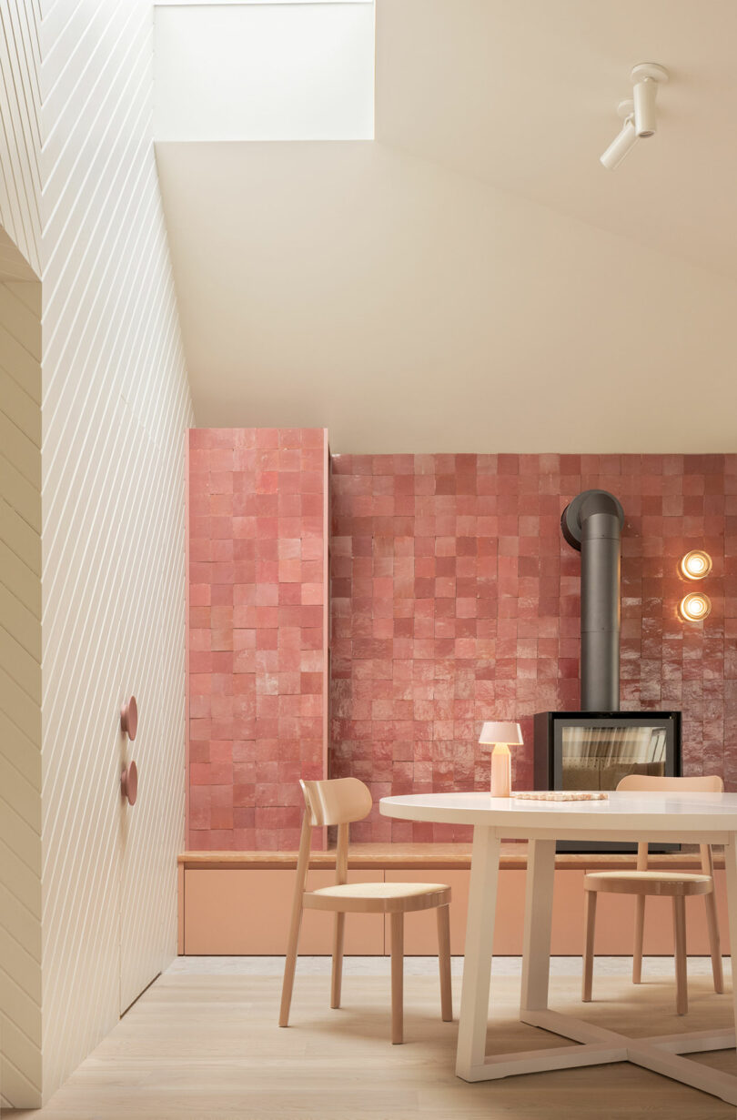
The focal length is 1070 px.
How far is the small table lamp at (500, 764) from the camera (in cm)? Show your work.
Edge pixels: (500, 721), (502, 797)
Real span: about 23.4 cm
Span in the image = sqrt((502 - 500)^2 + (797 - 721)^2) = 76 px
Distance from the camera = focal length * real span / span in the image = 1070 * 23.4 / 76 = 329.4 cm
